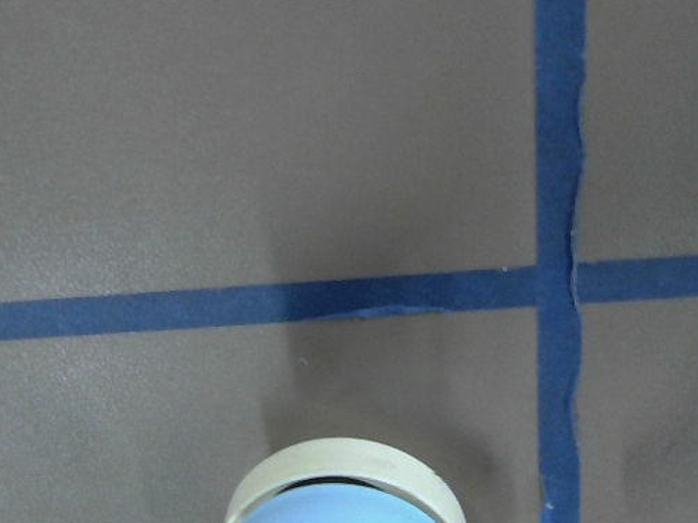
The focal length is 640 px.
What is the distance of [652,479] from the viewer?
0.577 ft

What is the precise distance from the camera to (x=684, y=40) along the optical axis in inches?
5.55

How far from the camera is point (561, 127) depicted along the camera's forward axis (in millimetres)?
150

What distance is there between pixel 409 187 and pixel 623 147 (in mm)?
50

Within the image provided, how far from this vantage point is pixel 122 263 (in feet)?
0.545

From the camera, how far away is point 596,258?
159 mm

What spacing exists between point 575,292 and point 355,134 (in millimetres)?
67

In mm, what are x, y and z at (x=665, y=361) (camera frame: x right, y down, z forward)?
(80, 25, 166)

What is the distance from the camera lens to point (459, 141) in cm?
15.2

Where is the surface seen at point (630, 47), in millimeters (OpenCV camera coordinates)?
(62, -47, 142)

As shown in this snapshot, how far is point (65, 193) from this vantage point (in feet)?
0.530

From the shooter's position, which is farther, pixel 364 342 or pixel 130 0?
pixel 364 342

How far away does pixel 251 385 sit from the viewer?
0.172 metres

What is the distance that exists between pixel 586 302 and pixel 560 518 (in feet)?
0.202

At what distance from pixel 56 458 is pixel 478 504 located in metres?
0.120

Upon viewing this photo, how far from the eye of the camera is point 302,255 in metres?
0.164

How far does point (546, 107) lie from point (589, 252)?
0.038 meters

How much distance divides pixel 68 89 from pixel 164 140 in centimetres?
2.6

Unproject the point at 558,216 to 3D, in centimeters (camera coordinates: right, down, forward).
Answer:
(5.1, -1.1, 15.7)

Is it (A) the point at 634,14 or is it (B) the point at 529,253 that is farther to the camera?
(B) the point at 529,253
